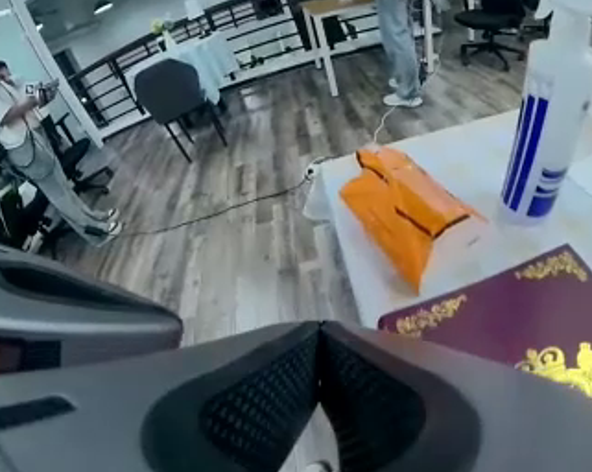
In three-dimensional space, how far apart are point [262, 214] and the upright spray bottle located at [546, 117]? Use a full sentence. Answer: A straight line from point [262, 214] to the upright spray bottle located at [546, 117] would be 1399mm long.
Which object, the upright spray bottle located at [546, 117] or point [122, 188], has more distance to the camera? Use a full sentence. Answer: Out of the upright spray bottle located at [546, 117] and point [122, 188], the one further from the camera is point [122, 188].
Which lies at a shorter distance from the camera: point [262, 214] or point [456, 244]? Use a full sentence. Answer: Measured from the camera, the closer of point [262, 214] and point [456, 244] is point [456, 244].
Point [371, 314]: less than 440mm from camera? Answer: yes
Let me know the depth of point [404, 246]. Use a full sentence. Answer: The camera sees point [404, 246] at a depth of 234mm.
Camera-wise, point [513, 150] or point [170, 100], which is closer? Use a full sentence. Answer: Weighing point [513, 150] against point [170, 100] for camera distance, the nearer is point [513, 150].
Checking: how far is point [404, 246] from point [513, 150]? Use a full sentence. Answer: Measured point to point, point [404, 246] and point [513, 150] are 147mm apart.
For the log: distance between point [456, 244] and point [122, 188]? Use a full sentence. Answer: The distance separating point [456, 244] and point [122, 188] is roughly 2653mm.
